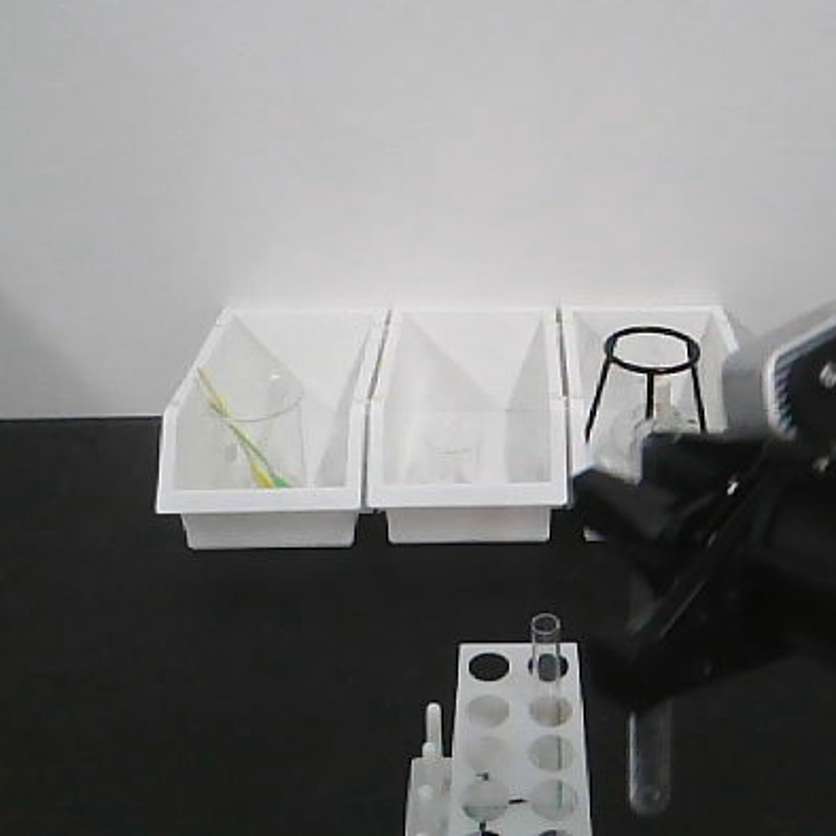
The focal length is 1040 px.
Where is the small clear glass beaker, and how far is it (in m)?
(453, 465), 0.926 m
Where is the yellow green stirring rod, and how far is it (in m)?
(268, 476), 0.899 m
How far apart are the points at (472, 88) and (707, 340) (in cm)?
31.7
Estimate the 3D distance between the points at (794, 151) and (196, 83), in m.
0.529
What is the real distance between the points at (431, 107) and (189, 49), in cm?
21.0
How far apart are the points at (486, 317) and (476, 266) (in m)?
0.050
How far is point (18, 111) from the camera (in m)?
0.903
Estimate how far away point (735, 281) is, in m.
0.983
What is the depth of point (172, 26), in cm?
87.9
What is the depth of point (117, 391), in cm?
102.0
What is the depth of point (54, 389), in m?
1.014
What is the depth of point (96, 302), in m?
0.983
